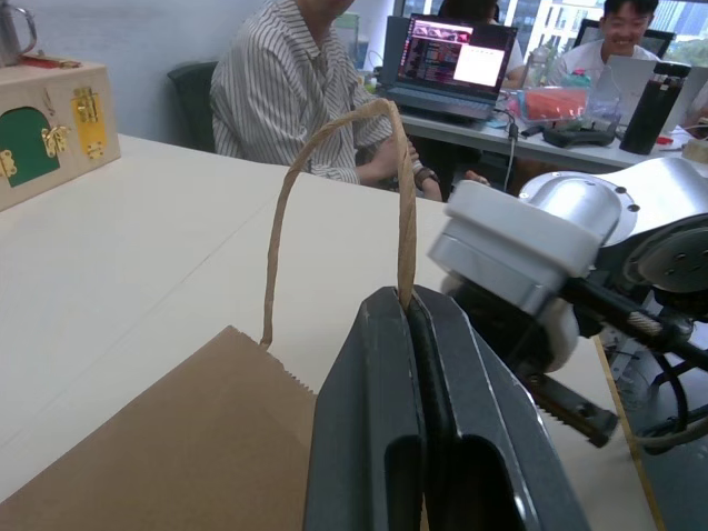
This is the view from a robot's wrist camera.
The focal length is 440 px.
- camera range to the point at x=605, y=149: 1065 mm
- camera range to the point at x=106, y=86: 684 mm
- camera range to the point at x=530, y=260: 144 mm
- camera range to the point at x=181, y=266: 481 mm
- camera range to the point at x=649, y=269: 221 mm
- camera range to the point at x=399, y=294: 87 mm
